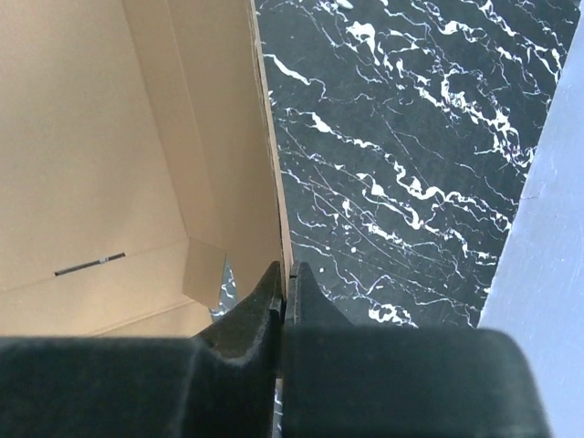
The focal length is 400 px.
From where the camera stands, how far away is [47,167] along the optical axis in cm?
32.8

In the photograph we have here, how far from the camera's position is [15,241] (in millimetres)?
332

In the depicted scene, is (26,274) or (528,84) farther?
(528,84)

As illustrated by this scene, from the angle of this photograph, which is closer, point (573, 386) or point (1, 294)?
point (1, 294)

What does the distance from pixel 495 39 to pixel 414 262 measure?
342 millimetres

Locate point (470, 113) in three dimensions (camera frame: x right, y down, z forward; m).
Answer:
(0.251, -0.148, 0.544)

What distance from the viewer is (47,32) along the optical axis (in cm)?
30.7

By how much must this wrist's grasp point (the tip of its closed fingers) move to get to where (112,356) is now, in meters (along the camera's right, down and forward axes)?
(-0.014, -0.008, -0.117)

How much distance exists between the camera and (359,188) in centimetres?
48.2

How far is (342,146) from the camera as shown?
1.539 ft

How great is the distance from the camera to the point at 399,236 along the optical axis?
51.1cm

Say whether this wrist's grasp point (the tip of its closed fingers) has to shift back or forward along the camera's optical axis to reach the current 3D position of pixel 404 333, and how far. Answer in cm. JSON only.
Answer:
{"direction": "back", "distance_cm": 11.7}

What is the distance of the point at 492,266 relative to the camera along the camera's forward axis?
58.4 centimetres

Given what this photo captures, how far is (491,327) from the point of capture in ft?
1.863

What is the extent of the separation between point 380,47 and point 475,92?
0.548 ft

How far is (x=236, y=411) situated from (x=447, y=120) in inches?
21.50

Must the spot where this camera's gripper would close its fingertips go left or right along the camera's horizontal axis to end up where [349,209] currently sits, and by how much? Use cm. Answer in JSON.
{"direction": "right", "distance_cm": 7.1}

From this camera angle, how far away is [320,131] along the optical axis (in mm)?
456

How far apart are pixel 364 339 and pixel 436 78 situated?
21.76 inches

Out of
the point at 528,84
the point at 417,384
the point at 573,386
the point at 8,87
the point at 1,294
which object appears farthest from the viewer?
the point at 528,84

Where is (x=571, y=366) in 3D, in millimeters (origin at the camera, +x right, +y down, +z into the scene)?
(342, 180, 462)

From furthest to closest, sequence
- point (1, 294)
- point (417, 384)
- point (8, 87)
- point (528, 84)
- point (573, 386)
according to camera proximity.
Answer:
point (528, 84) > point (573, 386) > point (1, 294) > point (8, 87) > point (417, 384)

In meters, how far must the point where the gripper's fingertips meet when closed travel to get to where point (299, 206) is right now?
0.306

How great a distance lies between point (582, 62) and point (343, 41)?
16.30 inches

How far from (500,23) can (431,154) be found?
0.228 m

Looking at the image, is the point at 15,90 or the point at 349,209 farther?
the point at 349,209

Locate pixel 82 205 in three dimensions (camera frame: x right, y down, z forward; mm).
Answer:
(-178, -11, 343)
